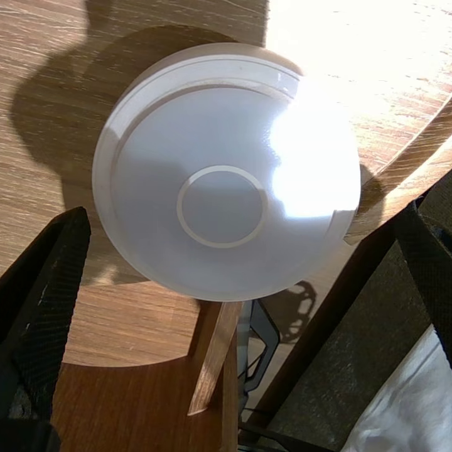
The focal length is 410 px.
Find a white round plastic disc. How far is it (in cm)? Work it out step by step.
Pixel: (226, 168)
Edge pixels: (109, 117), (345, 231)
Apparent span = sqrt((345 - 109)**2 + (231 - 117)**2) = 262 px
Real span ~ 7.6 cm
Distance from the camera = focal length * real span / apparent span = 410 * 7.6 / 262 = 11.9 cm
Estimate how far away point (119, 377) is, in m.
0.38
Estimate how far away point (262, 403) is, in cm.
103.7
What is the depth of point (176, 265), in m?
0.13
